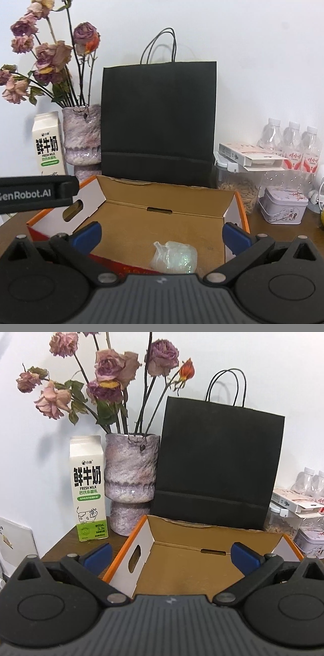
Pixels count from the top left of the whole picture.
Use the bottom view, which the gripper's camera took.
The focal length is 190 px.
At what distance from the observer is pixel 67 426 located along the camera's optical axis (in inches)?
19.60

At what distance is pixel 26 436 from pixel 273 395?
2.664 feet

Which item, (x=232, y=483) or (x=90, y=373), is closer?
(x=232, y=483)

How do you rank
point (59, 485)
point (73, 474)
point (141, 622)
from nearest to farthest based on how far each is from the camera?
point (141, 622), point (73, 474), point (59, 485)

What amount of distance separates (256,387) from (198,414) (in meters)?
0.216

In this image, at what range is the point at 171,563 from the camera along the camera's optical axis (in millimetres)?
360

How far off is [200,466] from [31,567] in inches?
13.51

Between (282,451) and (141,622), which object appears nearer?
(141,622)

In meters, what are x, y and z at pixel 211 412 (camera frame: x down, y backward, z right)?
(-0.163, -0.337, 0.097)

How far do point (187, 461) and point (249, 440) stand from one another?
136 mm

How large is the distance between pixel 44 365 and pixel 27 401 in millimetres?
143

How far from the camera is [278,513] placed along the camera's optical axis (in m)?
0.355

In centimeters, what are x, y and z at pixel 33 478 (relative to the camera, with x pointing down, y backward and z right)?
(-6.0, -57.4, -48.0)

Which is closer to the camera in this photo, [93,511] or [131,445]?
[131,445]

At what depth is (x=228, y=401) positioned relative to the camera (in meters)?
0.414

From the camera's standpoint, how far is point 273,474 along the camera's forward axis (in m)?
0.335

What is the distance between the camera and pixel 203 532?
38.9cm

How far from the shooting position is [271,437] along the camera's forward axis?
0.316 metres

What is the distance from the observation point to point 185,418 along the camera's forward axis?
349 millimetres

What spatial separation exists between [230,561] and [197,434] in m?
0.278

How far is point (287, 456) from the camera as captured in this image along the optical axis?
42.8 cm

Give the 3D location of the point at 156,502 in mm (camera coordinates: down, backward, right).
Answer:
(18, -402, -13)

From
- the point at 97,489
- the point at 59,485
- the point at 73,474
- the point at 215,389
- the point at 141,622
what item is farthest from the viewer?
the point at 59,485
